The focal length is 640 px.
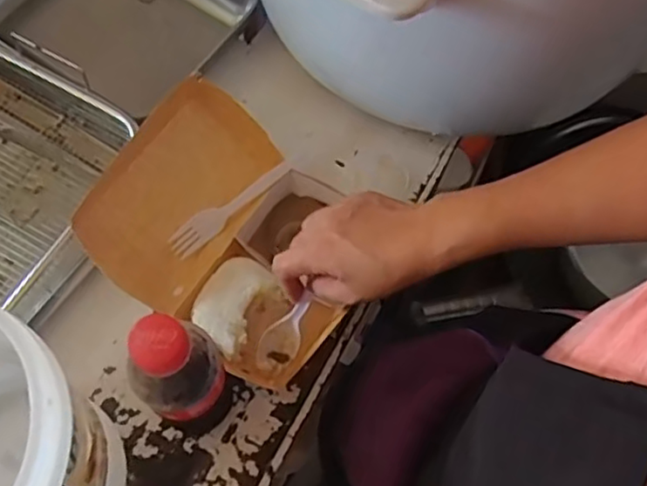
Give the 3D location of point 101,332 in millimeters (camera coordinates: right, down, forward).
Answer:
(-184, 75, 529)

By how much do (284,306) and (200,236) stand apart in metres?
0.095

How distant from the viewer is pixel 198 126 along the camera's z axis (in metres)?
0.564

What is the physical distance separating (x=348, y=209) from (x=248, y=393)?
0.178 m

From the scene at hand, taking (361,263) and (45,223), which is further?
(45,223)

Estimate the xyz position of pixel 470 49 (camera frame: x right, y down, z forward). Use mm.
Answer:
(112, -148, 487)

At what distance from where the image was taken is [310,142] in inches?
24.22

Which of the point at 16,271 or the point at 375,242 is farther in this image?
the point at 16,271

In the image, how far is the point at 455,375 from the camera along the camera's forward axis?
384 mm

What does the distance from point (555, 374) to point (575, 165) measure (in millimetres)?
195

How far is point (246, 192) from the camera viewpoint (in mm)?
570

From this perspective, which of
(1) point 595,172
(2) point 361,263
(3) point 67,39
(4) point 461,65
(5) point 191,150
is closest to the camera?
(1) point 595,172

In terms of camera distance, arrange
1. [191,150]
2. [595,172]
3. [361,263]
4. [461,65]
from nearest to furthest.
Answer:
[595,172] → [361,263] → [461,65] → [191,150]

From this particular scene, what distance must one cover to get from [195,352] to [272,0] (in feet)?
1.140

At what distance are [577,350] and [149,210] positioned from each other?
380 millimetres

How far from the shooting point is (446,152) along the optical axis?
2.033 ft

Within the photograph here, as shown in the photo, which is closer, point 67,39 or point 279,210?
point 279,210

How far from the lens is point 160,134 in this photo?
1.786ft

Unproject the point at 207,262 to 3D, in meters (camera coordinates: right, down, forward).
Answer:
(-0.099, 0.016, 0.547)

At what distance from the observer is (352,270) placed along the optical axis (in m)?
0.437

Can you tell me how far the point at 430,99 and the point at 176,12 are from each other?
11.98 inches

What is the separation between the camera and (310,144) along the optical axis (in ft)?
2.017

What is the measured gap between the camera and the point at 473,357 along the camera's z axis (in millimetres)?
389
